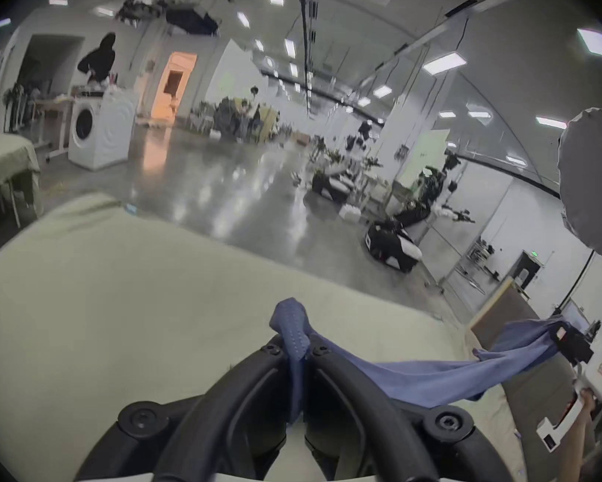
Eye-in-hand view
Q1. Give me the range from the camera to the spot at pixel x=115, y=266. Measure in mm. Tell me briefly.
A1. Looking through the camera, the spot at pixel x=115, y=266 is about 382 mm away.

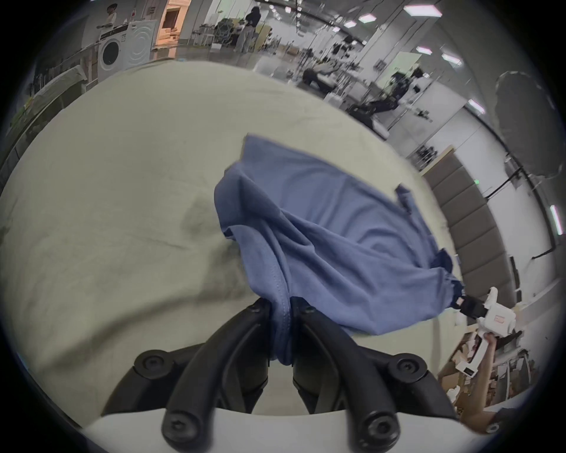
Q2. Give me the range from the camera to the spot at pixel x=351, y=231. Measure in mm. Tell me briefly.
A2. Looking through the camera, the spot at pixel x=351, y=231 is about 242 mm away.

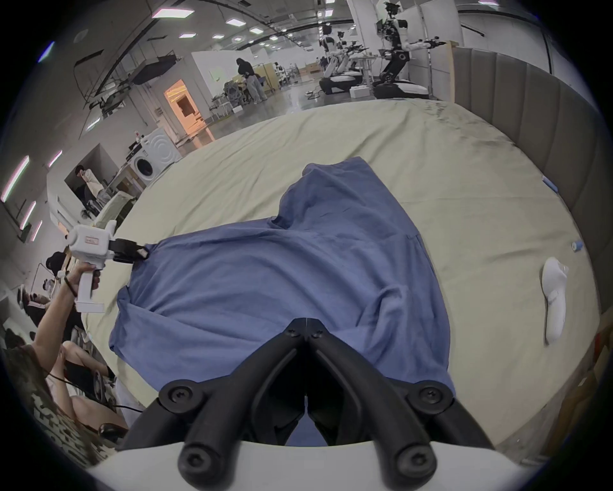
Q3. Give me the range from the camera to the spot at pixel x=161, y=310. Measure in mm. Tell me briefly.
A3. Looking through the camera, the spot at pixel x=161, y=310 is about 238 mm away.

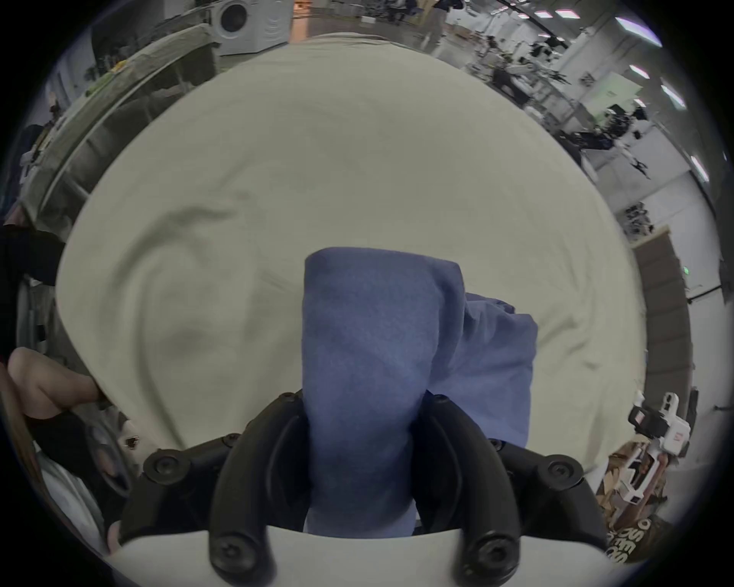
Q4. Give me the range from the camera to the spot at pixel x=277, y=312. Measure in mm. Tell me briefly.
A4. Looking through the camera, the spot at pixel x=277, y=312 is about 143 mm away.

